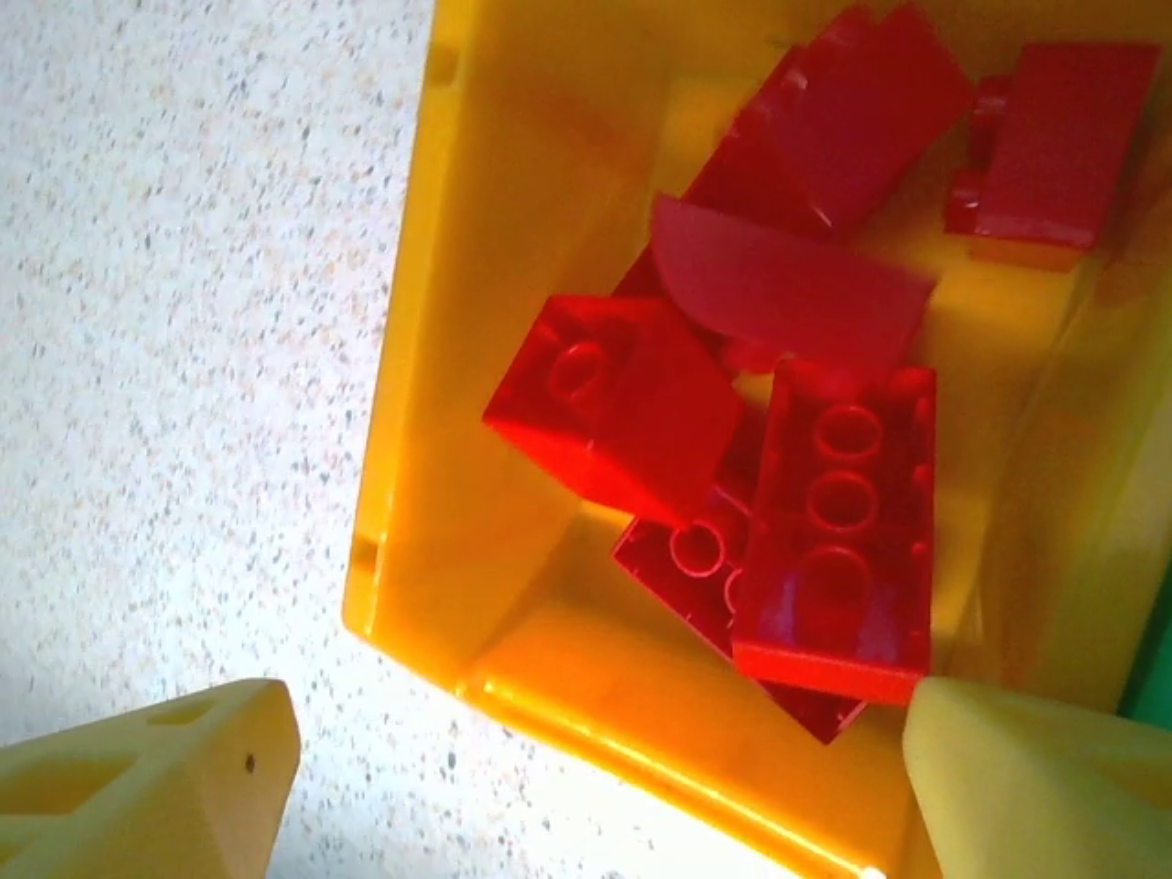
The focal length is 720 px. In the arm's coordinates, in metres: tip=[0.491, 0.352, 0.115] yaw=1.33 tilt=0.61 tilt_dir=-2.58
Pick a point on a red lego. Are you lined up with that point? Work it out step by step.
Red lego: at (835, 577)
Spot straight below the gripper: (741, 593)
Offset right in the picture ≈ 0.023 m
Offset up in the picture ≈ 0.011 m
Picture right, in the arm's axes = (cos(yaw), sin(yaw)) = (cos(1.33), sin(1.33)) = (0.238, 0.971)
Picture up, in the arm's axes = (-sin(yaw), cos(yaw)) = (-0.971, 0.238)
Move = offset right × picture right + offset up × picture up = 0.023 × (0.238, 0.971) + 0.011 × (-0.971, 0.238) = (-0.005, 0.025) m
New position = tip + move = (0.491, 0.352) + (-0.005, 0.025) = (0.486, 0.377) m
Length of the move = √((-0.005)² + 0.025²) = 0.025 m
Lined up (within 0.02 m)? 0.025 ≥ 0.02, so no
